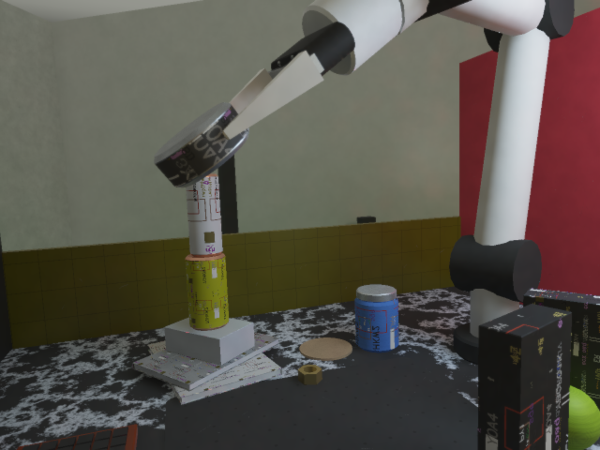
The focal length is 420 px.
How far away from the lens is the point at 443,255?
115.0 centimetres

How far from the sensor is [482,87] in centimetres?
104.9

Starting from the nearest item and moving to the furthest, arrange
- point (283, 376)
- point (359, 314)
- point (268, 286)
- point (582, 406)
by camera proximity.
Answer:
point (582, 406), point (283, 376), point (359, 314), point (268, 286)

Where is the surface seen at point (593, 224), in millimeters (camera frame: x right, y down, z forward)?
(559, -1, 807)

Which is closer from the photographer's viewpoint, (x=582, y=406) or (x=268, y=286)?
(x=582, y=406)

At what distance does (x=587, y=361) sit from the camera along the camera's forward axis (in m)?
0.488

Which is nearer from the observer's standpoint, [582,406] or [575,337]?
[582,406]

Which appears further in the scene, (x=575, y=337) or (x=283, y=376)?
(x=283, y=376)

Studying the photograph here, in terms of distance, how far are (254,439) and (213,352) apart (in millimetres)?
191

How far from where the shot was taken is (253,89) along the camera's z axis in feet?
1.416

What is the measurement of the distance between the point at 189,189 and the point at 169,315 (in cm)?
37.0

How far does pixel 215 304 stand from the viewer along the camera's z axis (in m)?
0.694

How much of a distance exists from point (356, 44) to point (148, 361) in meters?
0.575

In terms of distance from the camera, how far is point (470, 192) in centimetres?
111.5

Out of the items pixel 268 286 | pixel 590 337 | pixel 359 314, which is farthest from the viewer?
pixel 268 286

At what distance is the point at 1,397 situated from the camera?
0.637 meters

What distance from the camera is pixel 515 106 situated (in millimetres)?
683

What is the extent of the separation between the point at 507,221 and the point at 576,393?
0.930ft

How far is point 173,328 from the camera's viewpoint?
2.345 feet

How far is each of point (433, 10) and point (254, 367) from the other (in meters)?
0.548

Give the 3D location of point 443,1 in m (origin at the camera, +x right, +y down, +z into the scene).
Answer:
(0.139, -0.216, 0.409)

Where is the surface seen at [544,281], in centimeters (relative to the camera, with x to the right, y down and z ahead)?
(53.0, 12.3, 92.0)

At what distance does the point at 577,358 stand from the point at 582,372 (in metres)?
0.017
